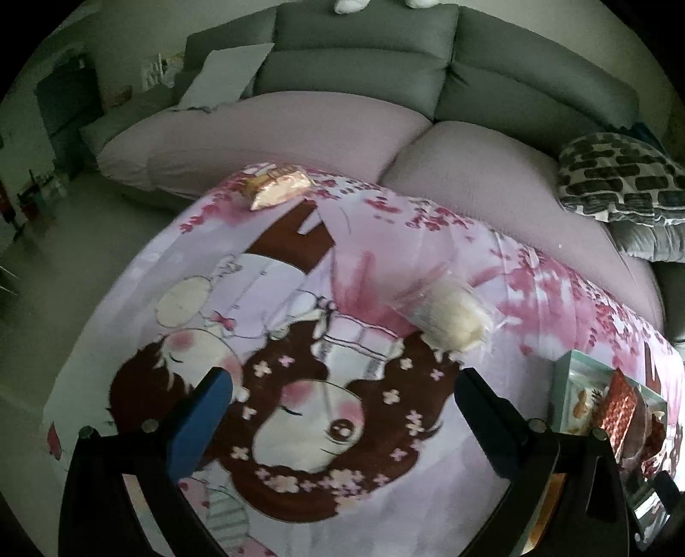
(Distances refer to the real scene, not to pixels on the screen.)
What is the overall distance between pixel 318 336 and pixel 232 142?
55.3 cm

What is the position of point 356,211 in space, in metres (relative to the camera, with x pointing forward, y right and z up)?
(0.320, 0.019, 0.105)

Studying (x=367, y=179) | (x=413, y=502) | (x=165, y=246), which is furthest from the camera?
(x=367, y=179)

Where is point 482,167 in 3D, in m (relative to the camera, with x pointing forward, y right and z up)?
(0.418, 0.276, 0.249)

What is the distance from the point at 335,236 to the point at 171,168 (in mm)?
651

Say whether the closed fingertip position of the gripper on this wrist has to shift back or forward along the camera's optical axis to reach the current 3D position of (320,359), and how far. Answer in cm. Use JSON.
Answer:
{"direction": "forward", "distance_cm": 8.6}

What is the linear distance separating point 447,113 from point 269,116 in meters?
0.559

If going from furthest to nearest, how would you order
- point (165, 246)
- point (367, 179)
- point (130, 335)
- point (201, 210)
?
point (367, 179) > point (201, 210) > point (165, 246) > point (130, 335)

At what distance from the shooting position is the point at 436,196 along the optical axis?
0.370 metres

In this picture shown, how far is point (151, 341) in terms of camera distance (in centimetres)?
21.0

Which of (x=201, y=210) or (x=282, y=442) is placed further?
(x=201, y=210)

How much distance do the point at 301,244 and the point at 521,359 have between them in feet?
0.851

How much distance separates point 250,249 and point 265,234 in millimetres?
26

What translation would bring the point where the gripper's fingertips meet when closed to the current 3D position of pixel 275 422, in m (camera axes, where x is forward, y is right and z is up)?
(0.057, -0.052, -0.067)

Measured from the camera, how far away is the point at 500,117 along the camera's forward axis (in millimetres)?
566

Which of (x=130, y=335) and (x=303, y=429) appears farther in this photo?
(x=130, y=335)

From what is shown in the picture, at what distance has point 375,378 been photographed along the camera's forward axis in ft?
0.684

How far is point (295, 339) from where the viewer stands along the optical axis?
0.224m

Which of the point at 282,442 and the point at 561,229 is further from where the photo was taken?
the point at 561,229

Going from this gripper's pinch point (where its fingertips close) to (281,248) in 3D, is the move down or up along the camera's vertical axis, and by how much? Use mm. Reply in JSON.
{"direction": "up", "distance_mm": 84}

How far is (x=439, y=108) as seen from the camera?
26.18 inches

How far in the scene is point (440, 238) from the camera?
0.977ft

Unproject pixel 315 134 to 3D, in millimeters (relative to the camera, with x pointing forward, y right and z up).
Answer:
(503, -57, 355)

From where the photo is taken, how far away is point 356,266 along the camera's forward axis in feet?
0.877

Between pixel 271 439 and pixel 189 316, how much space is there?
0.455ft

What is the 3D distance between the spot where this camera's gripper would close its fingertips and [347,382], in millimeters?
85

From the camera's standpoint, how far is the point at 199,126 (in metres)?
0.616
